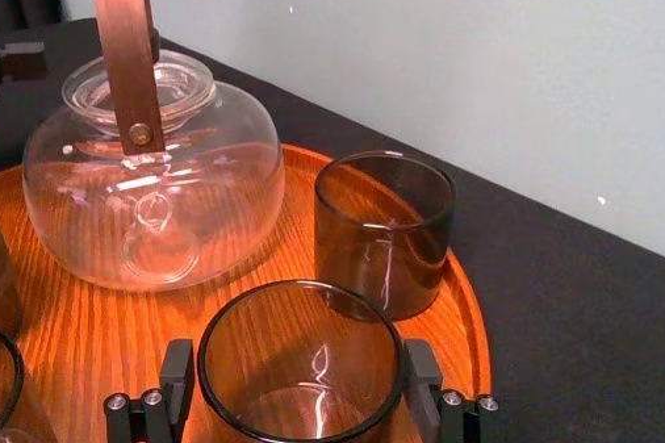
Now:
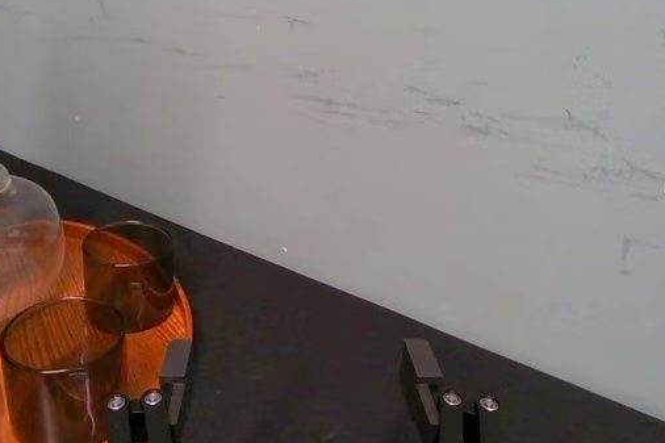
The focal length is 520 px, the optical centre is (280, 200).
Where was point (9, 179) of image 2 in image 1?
[214, 86]
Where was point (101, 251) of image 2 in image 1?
[343, 199]
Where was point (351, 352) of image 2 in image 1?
out of view
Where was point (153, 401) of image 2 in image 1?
on the gripper
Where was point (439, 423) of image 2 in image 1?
on the gripper
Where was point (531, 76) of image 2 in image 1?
out of view
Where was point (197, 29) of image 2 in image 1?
out of view
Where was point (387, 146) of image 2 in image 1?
out of view
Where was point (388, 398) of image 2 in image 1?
out of view
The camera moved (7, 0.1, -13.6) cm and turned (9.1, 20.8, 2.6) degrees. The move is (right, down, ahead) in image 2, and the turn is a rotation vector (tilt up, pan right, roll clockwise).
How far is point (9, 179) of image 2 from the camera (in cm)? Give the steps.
Same point in image 1: (214, 86)
Lens distortion: small
Corrected for the turn = (214, 86) rotated by (-9.1, -20.8, -2.6) degrees = (3, 171)
Parallax in y = 171 − 179 = -8 px, too small to triangulate
Estimated depth ≈ 39.0 cm
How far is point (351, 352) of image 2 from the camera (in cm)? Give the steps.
Same point in image 1: out of view, so can't triangulate
Estimated depth ≈ 38.8 cm
